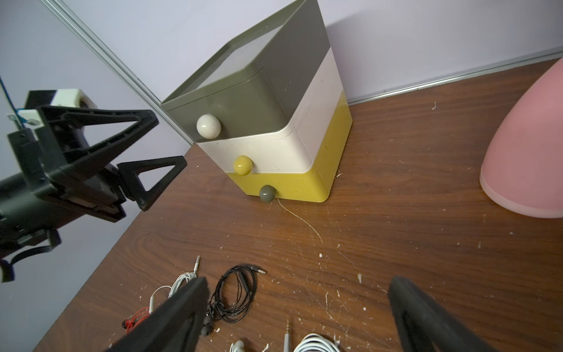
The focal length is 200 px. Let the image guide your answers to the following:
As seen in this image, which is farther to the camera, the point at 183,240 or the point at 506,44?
the point at 183,240

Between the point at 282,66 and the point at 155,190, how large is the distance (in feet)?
0.742

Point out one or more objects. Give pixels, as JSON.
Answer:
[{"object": "thin white strand", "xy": [312, 227]}]

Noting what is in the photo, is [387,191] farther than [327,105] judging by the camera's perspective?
No

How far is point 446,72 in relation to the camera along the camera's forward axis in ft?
1.212

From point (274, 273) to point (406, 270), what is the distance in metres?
0.173

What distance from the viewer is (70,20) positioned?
560 mm

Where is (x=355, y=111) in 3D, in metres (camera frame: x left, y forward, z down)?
(-0.139, 0.424, -0.131)

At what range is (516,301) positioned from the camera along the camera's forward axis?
169 mm

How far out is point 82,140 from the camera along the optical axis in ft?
0.606

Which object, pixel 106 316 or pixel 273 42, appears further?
pixel 106 316

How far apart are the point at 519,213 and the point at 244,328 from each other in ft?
1.124

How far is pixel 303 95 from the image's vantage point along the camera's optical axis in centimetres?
25.9

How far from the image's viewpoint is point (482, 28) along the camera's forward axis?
0.311 m

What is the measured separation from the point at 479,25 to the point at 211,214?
0.591 meters

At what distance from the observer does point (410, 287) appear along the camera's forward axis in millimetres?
81

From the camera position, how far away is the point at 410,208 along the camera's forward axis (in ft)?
0.837

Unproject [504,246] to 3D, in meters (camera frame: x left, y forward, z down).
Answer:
(-0.210, 0.193, 0.064)
